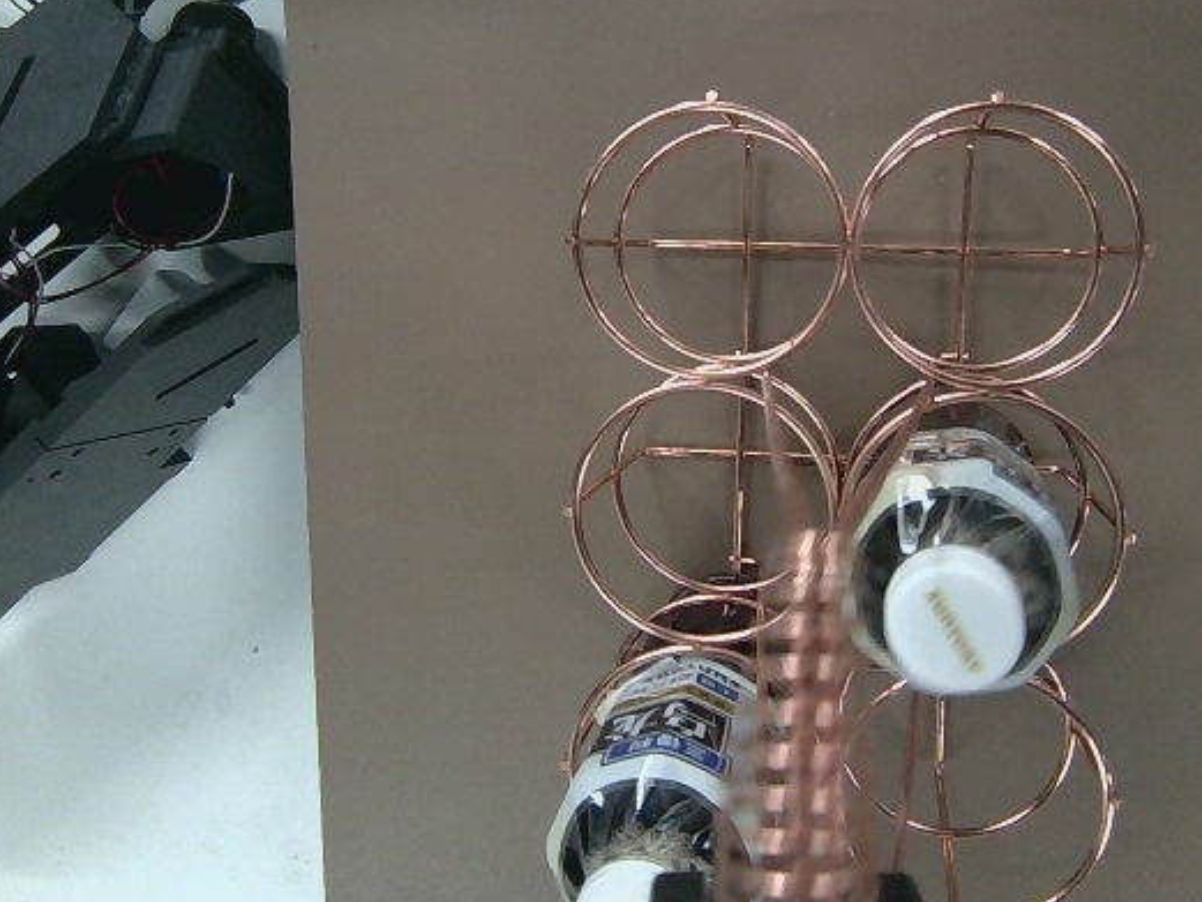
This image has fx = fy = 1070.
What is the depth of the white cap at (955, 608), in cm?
26.4
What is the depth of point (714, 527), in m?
0.457
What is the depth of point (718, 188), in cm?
44.9
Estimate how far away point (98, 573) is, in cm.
60.9
